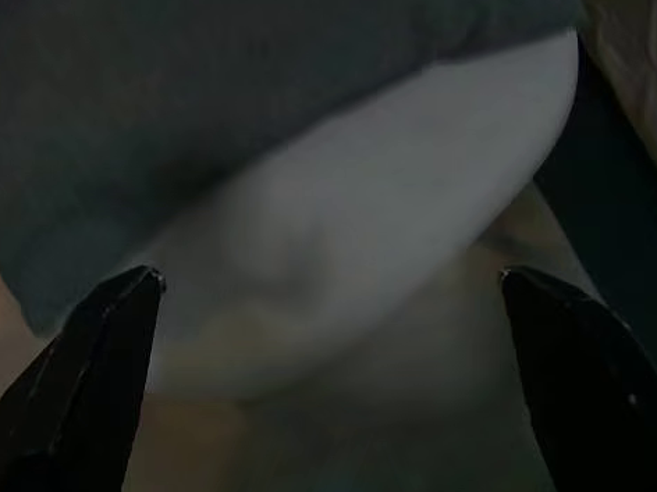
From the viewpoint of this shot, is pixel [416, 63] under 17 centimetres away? Nope
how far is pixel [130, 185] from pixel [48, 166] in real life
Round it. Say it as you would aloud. Four centimetres
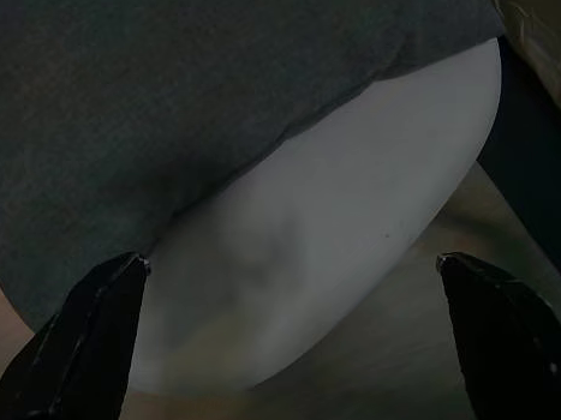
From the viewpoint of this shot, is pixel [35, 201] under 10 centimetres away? Nope
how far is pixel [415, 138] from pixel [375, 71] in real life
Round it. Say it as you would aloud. Seven centimetres
